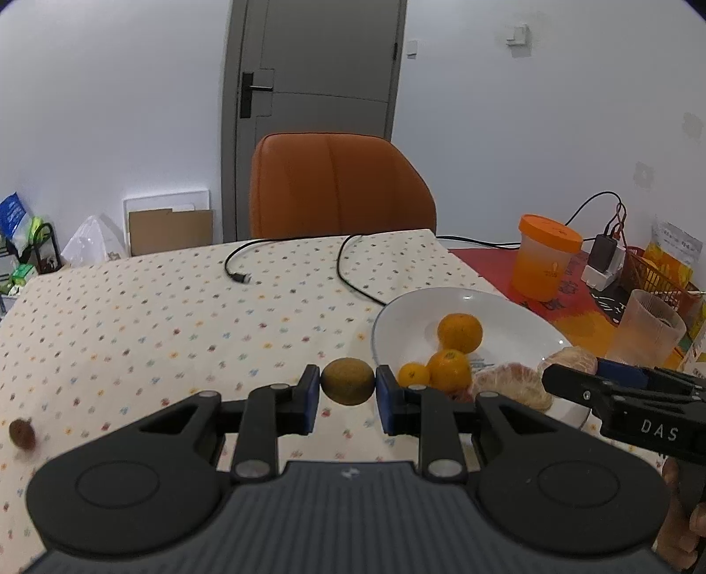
1. What's the distance to the orange chair at <335, 186> from the camera position?
About 68.3 centimeters
2. How much distance separates the camera from the charger at <607, 261>?
About 48.1 centimeters
3. Where along the depth axis is the orange-lidded jar at <547, 256>, counting from the camera?
About 39.5 centimeters
4. Give me the range from the camera to the brown kiwi at <347, 380>.
About 14.0 centimeters
5. Hey, which is nearer the camera, the white plate at <498, 304> or the point at <375, 453>?
The point at <375, 453>
6. Which is nearer in depth, the point at <428, 142> or the point at <534, 326>?
The point at <534, 326>
7. Tell me: the point at <483, 72> or the point at <420, 77>, which is nearer the camera?
The point at <483, 72>
